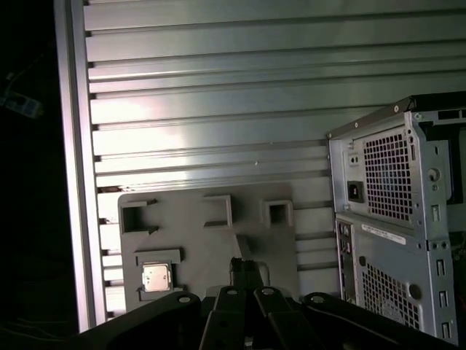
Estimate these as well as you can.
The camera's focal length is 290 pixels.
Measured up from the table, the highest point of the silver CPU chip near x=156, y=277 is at 0.019 m.
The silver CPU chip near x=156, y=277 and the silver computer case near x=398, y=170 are 0.285 m apart.
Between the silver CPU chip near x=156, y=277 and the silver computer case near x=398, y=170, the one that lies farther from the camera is the silver CPU chip.
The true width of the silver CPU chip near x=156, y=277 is 0.033 m.
